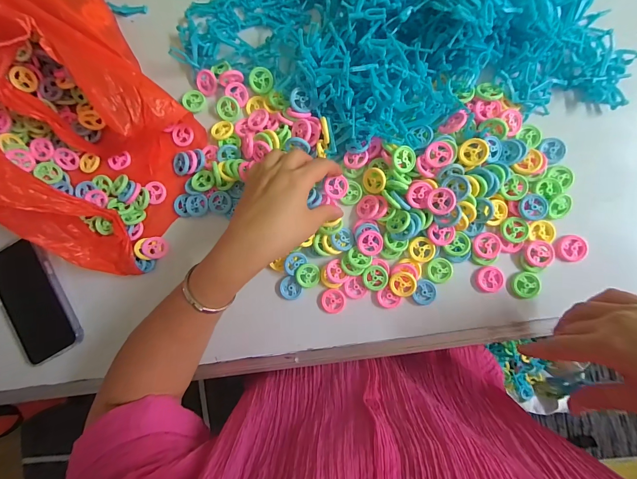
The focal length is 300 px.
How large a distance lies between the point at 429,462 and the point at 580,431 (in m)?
0.838

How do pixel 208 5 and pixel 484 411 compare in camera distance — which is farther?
pixel 208 5

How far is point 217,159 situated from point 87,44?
0.569ft

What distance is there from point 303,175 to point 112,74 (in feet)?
0.796

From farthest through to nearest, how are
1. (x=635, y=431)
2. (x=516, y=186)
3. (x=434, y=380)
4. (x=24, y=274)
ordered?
1. (x=635, y=431)
2. (x=24, y=274)
3. (x=434, y=380)
4. (x=516, y=186)

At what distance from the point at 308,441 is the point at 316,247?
19.5 centimetres

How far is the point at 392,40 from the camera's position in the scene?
325 millimetres

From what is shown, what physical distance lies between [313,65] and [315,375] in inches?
14.41

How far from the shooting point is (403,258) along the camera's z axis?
355 mm

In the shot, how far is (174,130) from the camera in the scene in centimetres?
38.6

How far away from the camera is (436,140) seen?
342 mm

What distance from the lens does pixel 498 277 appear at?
0.341m

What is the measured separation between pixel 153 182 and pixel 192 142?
7.3 cm

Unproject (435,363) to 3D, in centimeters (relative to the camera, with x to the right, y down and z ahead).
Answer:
(15.2, 16.2, 38.7)

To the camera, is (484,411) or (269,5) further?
(269,5)

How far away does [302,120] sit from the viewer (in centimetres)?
34.7

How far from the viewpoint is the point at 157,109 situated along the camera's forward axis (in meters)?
0.339

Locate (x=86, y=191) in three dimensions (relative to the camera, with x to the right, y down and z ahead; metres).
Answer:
(-0.303, -0.063, 0.388)

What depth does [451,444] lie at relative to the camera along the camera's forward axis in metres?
0.265

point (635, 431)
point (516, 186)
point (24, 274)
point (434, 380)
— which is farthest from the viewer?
point (635, 431)

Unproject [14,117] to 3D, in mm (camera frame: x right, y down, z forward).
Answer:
(-390, -156, 381)

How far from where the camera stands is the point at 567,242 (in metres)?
0.337
